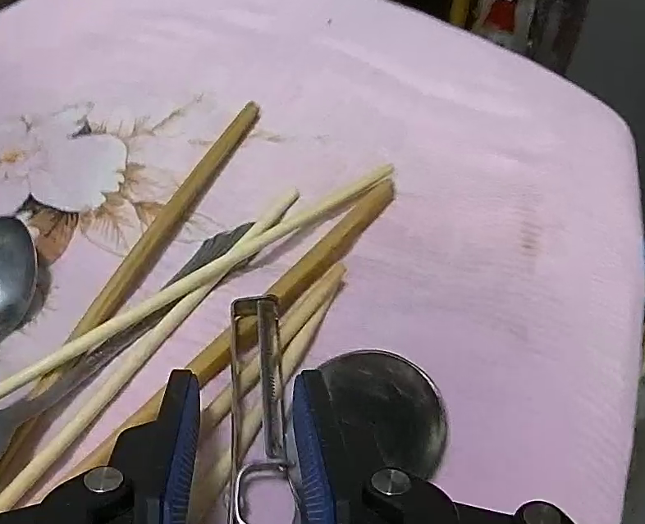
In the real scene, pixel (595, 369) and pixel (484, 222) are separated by 3 inches, point to point.
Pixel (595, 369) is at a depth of 6 inches.
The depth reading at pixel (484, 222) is 8 inches.
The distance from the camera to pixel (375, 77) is 11 inches.
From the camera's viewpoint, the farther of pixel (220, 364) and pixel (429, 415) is pixel (220, 364).
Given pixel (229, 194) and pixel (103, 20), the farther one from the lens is pixel (103, 20).
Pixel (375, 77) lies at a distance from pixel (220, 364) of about 8 inches.
